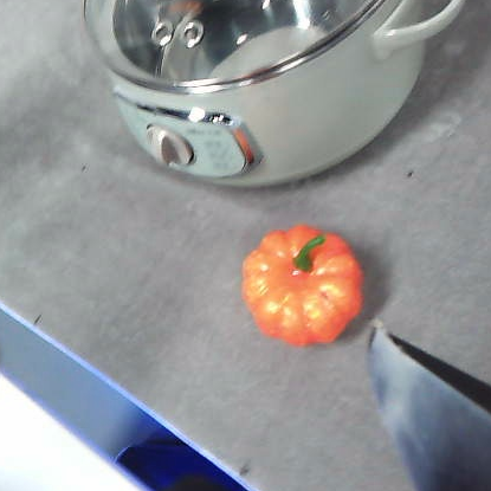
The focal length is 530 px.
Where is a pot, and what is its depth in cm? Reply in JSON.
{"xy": [211, 31], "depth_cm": 50.0}
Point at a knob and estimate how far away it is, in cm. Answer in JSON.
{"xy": [168, 147], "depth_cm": 38.4}
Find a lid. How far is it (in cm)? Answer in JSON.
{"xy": [187, 23], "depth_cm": 49.0}
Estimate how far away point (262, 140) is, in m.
0.36
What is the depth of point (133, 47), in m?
0.43
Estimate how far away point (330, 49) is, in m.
0.32
